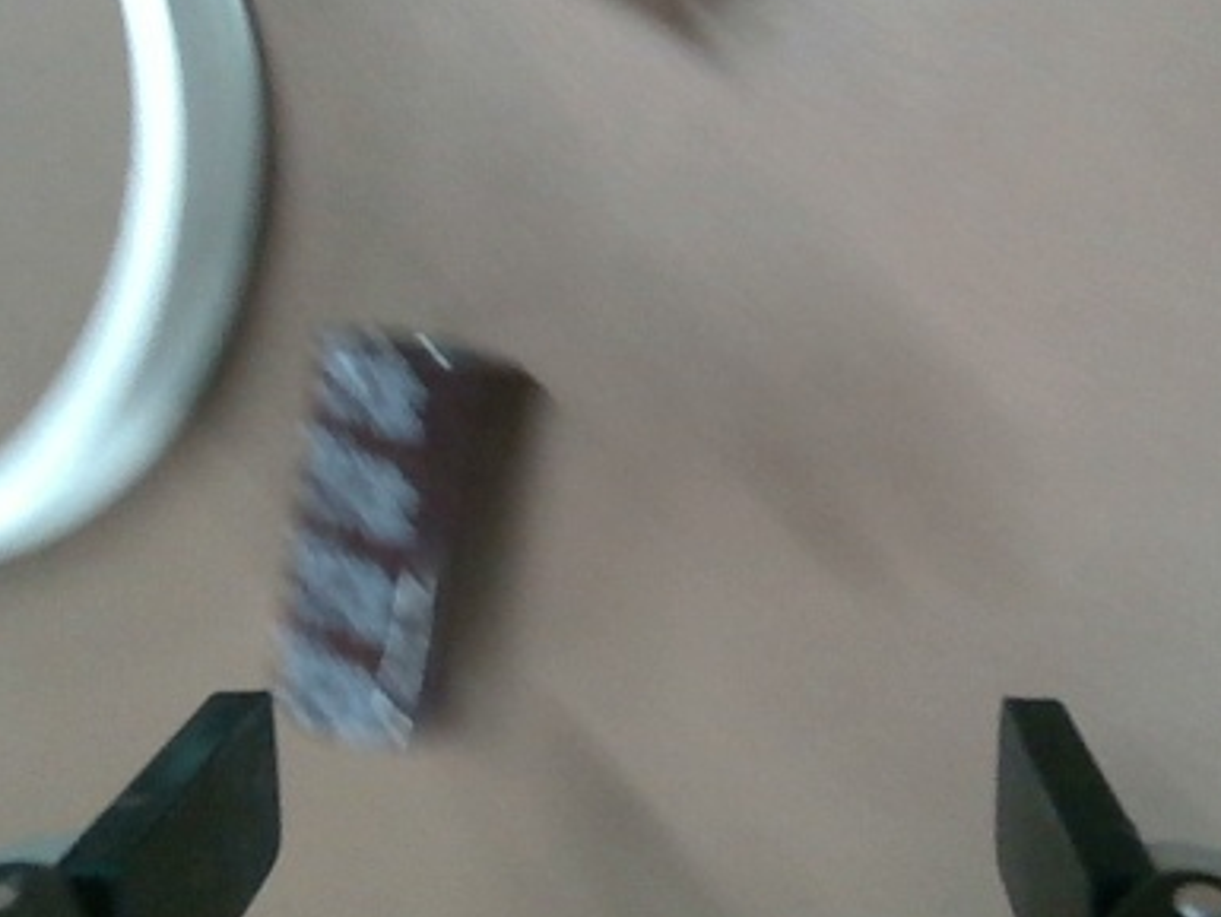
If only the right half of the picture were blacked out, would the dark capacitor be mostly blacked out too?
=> no
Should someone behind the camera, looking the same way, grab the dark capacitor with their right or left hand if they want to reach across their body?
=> right
